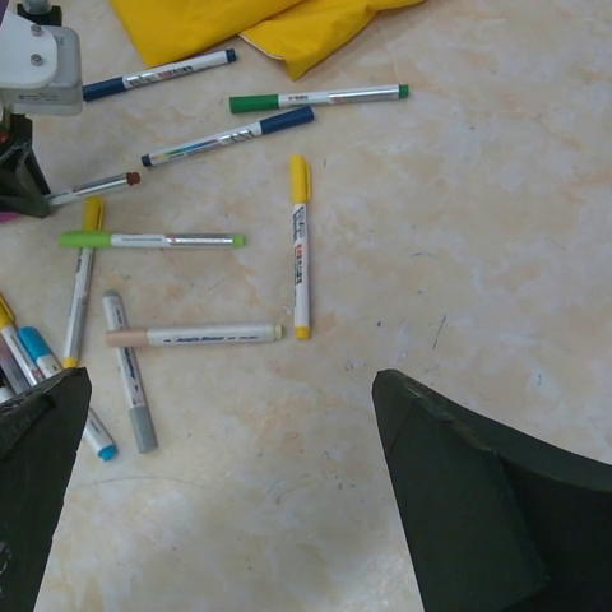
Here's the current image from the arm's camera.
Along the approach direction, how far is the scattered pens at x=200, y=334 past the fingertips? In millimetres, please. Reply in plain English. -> The scattered pens at x=200, y=334 lies ahead of the gripper tips, along the gripper axis, by 129 mm.
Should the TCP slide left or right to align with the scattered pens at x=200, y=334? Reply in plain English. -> Compared with the jaws, the scattered pens at x=200, y=334 is off to the left.
